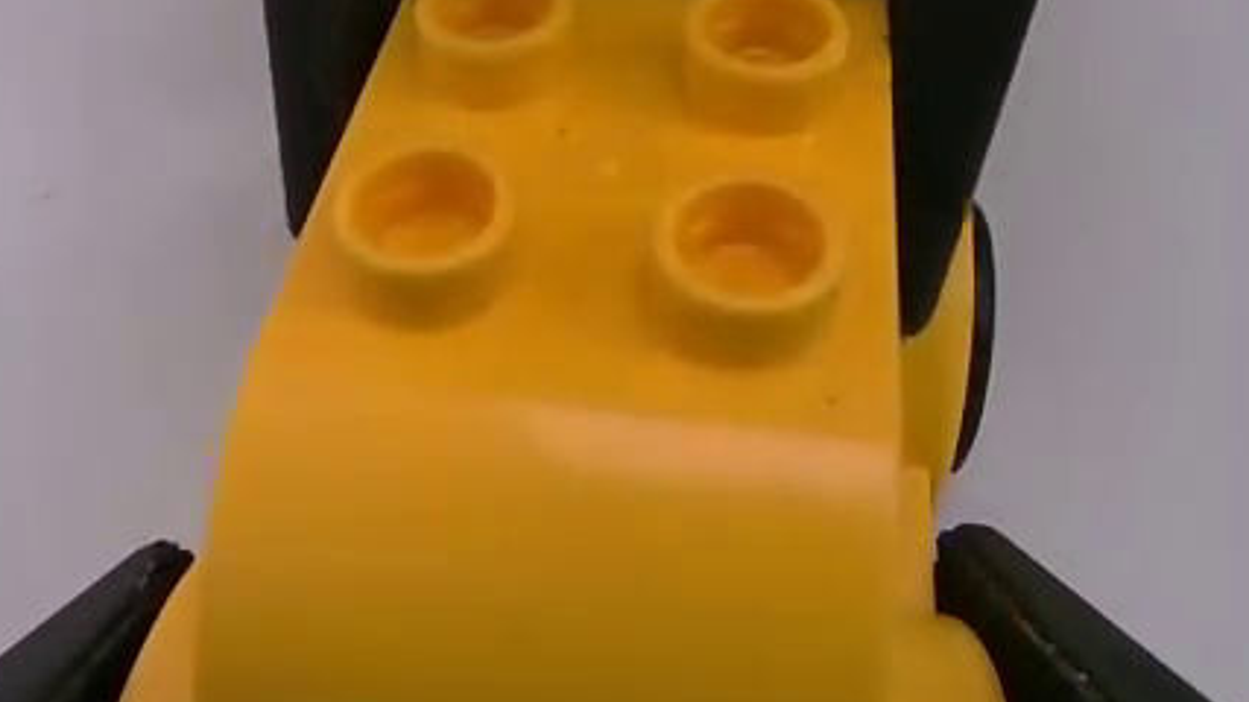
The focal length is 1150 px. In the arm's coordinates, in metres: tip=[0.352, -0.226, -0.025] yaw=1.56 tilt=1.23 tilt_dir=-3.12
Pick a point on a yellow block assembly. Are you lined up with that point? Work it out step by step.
Yellow block assembly: pixel (542, 630)
Where the gripper would land if it went straight down: (571, 600)
Offset right in the picture ≈ 0.002 m
Offset up in the picture ≈ -0.018 m
Picture right, in the arm's axes = (cos(yaw), sin(yaw)) = (cos(1.56), sin(1.56)) = (0.011, 1.000)
Picture up, in the arm's axes = (-sin(yaw), cos(yaw)) = (-1.000, 0.011)
Move = offset right × picture right + offset up × picture up = 0.002 × (0.011, 1.000) + (-0.018) × (-1.000, 0.011) = (0.018, 0.002) m
Goal = tip + move = (0.352, -0.226) + (0.018, 0.002) = (0.370, -0.224) m
Length of the move = √(0.018² + 0.002²) = 0.018 m
Lined up (within 0.02 m)? 0.018 < 0.02, so yes
